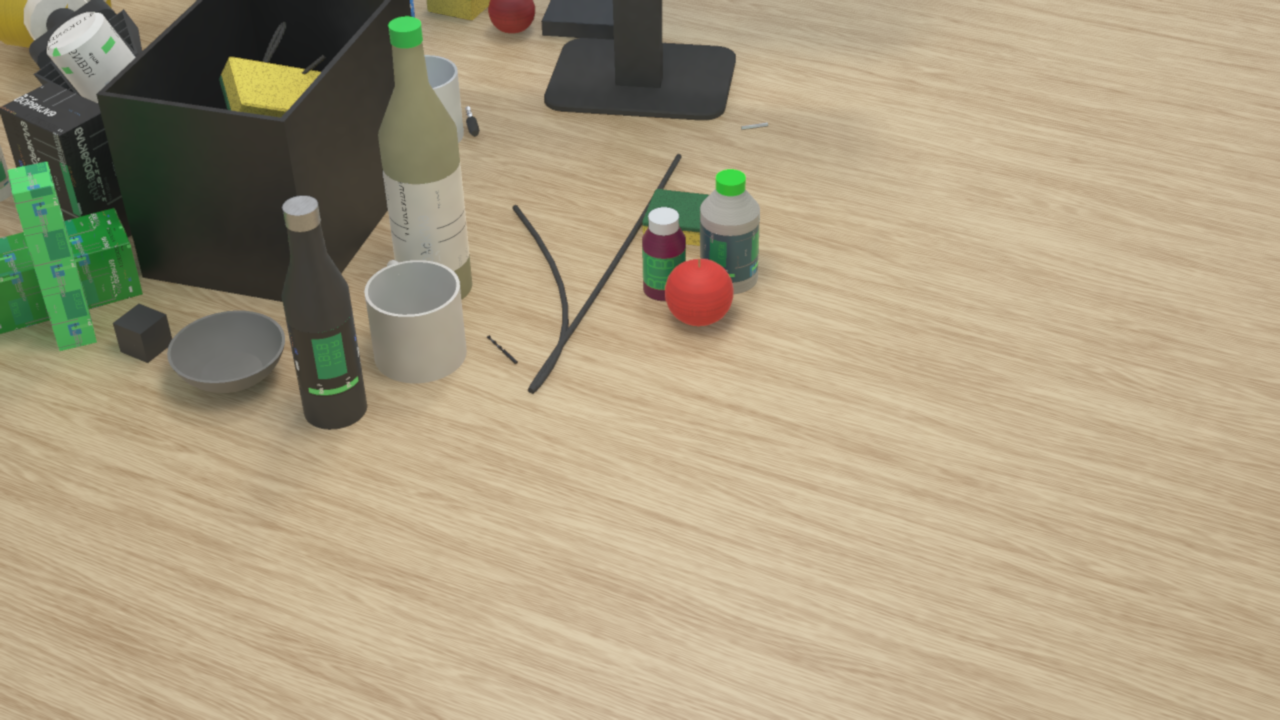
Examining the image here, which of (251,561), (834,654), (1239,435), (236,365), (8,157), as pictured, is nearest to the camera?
(834,654)

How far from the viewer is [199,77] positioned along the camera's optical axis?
1.799 metres

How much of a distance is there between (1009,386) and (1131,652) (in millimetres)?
335

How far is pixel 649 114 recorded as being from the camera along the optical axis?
199.6 centimetres

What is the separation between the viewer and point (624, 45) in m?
2.005

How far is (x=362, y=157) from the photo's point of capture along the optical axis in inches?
69.61

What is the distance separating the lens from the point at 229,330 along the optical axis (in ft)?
5.456

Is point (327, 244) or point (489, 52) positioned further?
point (489, 52)

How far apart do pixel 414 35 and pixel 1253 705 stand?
0.921 m

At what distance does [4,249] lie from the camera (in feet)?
5.566

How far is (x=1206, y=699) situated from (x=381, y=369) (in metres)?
0.806

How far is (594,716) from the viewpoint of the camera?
1.305m

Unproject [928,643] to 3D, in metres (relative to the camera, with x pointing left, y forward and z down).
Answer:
(-0.232, 1.357, 0.228)

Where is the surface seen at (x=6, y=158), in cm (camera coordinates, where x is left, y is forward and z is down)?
(73.6, 195.6, -23.4)

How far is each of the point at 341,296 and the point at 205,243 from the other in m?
0.283

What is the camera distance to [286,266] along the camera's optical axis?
1697mm

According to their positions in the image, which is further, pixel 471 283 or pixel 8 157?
pixel 8 157
